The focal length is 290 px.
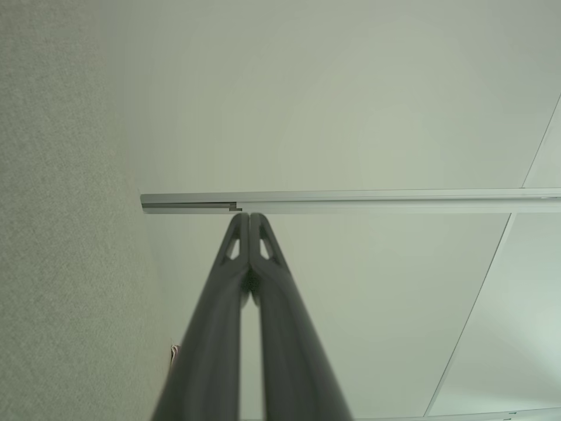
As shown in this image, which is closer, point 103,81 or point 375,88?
point 103,81

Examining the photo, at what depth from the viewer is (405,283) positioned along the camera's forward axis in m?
0.862

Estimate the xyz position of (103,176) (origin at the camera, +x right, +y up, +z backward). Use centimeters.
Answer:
(-17.6, 3.4, -27.0)

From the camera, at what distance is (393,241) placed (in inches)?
31.43

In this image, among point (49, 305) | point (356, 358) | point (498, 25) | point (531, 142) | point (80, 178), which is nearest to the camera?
point (49, 305)

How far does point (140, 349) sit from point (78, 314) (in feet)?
0.498

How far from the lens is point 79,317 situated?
0.226m

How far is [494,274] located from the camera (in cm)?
85.2

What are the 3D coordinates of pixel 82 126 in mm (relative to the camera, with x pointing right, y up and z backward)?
(-174, 74, -235)

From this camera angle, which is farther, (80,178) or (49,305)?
(80,178)

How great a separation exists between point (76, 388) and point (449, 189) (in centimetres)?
81.1

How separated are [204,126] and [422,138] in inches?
19.58

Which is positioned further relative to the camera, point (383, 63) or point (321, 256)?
point (321, 256)

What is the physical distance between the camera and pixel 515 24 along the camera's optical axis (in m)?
0.581

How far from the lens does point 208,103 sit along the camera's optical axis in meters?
0.609

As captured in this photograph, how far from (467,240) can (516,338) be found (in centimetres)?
45.4

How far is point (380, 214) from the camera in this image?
0.752 m

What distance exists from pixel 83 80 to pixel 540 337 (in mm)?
1370

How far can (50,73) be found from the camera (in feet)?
0.640

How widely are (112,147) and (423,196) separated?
0.701 meters

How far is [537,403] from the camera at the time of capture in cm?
112.6

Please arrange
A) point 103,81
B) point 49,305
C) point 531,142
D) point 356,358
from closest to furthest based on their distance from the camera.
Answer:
point 49,305, point 103,81, point 531,142, point 356,358

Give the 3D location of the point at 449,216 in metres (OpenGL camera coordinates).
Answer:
(0.432, -0.013, -0.776)
